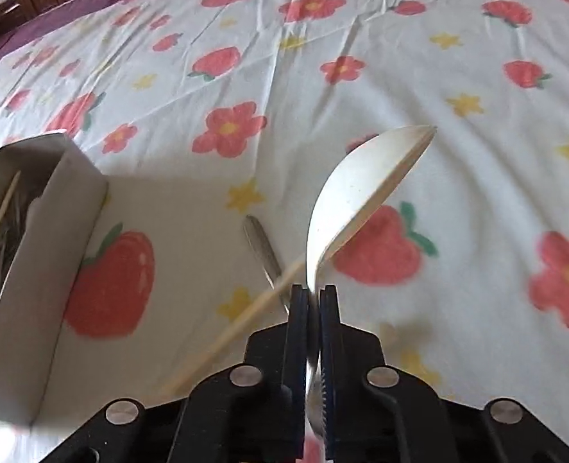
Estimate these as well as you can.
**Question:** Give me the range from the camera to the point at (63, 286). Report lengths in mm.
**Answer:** 236 millimetres from the camera.

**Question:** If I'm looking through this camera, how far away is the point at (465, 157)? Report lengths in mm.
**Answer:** Close to 215 millimetres.

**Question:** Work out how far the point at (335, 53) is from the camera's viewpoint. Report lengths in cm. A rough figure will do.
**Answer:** 30 centimetres or so.

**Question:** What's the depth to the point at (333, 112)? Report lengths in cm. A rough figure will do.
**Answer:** 26 centimetres or so.

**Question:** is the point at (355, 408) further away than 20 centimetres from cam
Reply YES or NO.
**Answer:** NO

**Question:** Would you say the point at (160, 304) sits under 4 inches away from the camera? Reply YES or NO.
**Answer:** NO

